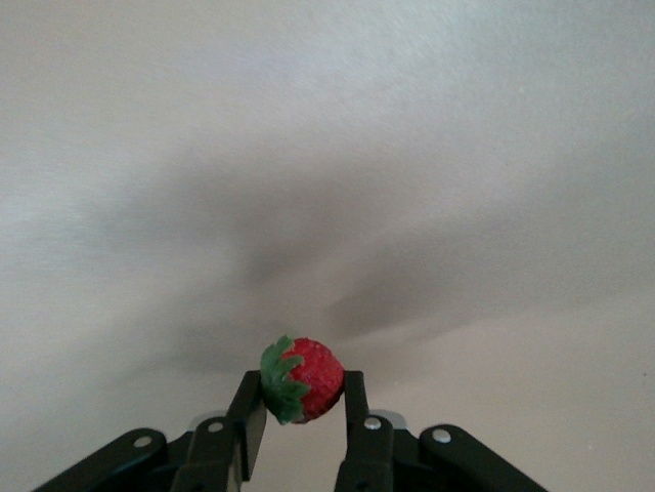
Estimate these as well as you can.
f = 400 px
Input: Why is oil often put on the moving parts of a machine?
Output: Oil reduces friction, so the parts move smoothly and wear out more slowly.
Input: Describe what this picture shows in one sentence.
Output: A black two-fingered gripper holds a red strawberry with green leaves above a plain, pale surface with soft shadows on it.
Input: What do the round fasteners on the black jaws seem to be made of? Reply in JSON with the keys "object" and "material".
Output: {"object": "round fasteners", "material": "metal"}
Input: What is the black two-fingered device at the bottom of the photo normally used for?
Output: It is used for gripping and picking up objects.
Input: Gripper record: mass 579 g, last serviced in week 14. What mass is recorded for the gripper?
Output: 579 g
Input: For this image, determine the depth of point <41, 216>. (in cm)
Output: Somewhere near 17.9 centimeters.
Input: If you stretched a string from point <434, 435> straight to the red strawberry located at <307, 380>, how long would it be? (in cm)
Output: Estimated: 4.9 centimeters.
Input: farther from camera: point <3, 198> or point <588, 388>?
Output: Point <588, 388>.
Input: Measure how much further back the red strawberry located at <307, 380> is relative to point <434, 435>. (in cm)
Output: About 3.2 centimeters further away.
